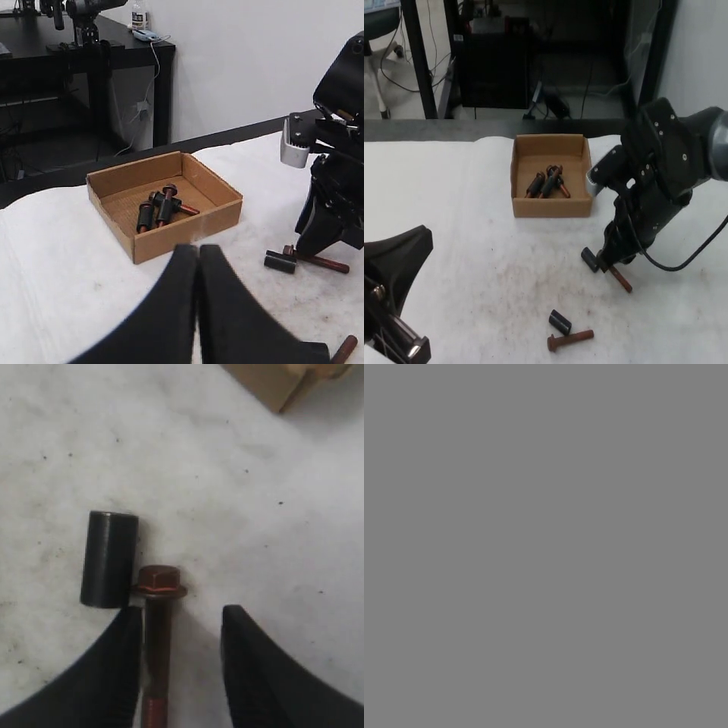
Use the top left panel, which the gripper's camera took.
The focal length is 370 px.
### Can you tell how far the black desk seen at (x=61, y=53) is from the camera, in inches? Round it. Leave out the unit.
48

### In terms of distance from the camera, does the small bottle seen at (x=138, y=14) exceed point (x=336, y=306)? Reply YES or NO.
YES

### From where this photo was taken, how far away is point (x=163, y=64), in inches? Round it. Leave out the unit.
58

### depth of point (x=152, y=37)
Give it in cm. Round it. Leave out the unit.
147

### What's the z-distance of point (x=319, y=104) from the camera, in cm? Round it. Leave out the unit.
37

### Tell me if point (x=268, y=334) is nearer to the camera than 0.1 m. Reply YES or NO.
YES

